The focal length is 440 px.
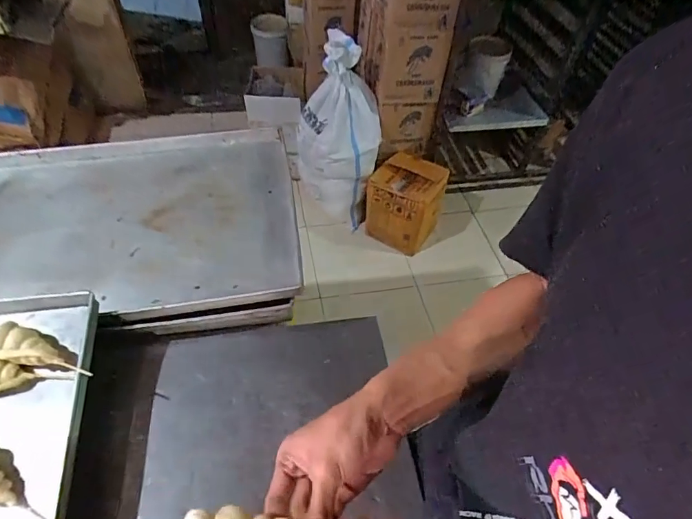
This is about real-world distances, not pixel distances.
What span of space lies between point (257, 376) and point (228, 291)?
13.1 centimetres

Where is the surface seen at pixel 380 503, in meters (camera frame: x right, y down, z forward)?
(0.041, 0.289, 0.517)

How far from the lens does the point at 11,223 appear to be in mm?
764

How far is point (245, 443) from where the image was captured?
1.844 feet

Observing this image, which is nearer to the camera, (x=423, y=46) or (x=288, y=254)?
(x=288, y=254)

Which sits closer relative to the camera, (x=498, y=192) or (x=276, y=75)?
(x=276, y=75)

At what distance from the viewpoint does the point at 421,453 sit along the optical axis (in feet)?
1.566

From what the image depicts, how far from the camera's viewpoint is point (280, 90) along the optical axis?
2003 millimetres

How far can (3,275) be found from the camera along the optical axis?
2.228 feet

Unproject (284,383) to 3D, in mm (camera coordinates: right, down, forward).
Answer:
(-86, 173, 615)

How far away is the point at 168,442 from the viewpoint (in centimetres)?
55.4

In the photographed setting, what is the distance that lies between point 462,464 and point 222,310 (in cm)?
38.7

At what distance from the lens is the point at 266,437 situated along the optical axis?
0.569 metres

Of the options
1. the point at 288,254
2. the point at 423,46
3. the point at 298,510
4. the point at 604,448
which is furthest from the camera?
the point at 423,46

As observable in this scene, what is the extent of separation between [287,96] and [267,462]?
71.79 inches

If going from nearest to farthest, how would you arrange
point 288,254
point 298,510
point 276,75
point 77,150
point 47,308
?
point 298,510
point 47,308
point 288,254
point 77,150
point 276,75

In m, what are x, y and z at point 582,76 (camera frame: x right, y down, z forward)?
(1.087, -0.838, 2.016)

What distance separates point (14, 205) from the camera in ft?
2.625

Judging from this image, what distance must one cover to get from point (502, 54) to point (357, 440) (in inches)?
86.63

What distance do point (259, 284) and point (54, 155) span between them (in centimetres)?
55.0

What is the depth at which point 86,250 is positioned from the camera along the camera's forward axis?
2.324ft

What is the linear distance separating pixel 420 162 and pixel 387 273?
1.795 feet

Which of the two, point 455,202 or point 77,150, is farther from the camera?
point 455,202
